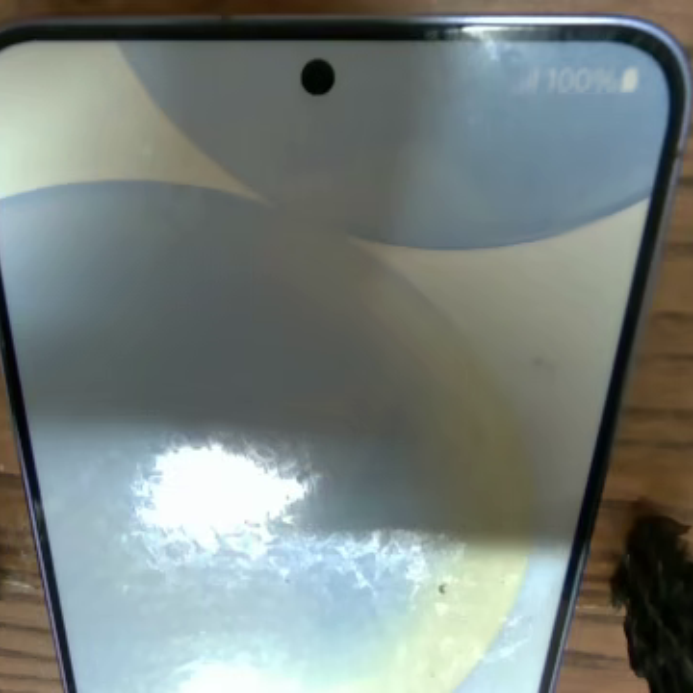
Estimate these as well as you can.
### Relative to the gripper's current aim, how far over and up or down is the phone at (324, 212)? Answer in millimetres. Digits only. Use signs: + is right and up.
[5, 55]

